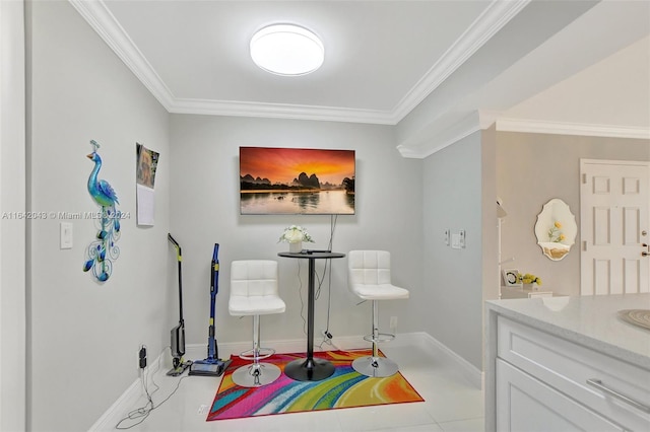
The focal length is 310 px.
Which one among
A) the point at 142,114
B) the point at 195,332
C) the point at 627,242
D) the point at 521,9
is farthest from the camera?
the point at 627,242

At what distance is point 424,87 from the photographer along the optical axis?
2.66m

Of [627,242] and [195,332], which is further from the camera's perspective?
[627,242]

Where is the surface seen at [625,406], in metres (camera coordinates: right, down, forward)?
(0.78, 0.49, 0.81)

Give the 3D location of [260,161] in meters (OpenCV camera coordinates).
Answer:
(-0.65, -0.55, 3.13)

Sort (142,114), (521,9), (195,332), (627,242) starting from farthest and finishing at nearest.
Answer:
(627,242) → (195,332) → (142,114) → (521,9)

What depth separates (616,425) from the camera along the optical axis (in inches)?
32.8

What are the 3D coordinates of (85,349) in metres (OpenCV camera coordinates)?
(-1.31, 0.73, 1.71)

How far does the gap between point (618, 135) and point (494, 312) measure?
400 cm

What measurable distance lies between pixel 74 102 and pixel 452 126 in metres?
2.70

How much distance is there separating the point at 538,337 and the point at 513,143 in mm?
3046

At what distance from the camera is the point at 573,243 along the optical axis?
11.9ft

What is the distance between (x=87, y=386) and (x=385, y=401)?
75.1 inches

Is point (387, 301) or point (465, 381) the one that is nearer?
point (465, 381)

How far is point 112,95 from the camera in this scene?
6.54 ft

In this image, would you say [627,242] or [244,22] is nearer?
[244,22]

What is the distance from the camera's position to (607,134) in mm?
3744

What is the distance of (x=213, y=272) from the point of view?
9.33 ft

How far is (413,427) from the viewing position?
6.60 ft

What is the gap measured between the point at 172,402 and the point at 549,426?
92.4 inches

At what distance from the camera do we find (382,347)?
3328 millimetres

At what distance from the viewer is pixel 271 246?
127 inches

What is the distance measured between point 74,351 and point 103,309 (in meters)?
0.30
